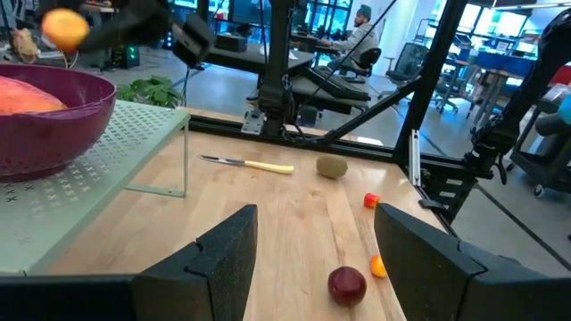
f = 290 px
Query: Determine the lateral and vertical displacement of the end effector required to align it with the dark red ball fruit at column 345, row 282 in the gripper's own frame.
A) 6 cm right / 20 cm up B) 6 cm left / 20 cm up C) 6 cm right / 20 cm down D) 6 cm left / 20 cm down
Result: C)
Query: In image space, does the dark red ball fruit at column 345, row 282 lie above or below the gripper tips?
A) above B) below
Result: B)
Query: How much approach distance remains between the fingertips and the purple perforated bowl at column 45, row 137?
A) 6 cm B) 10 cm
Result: B)
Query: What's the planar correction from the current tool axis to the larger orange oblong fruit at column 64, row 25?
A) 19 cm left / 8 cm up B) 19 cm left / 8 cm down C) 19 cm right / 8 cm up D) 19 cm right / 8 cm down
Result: A)
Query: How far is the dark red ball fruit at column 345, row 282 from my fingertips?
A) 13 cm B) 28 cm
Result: B)
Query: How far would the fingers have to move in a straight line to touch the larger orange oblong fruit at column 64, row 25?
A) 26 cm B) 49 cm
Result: A)
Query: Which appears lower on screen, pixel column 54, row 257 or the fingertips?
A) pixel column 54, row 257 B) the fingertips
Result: A)
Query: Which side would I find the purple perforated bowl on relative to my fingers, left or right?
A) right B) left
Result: B)
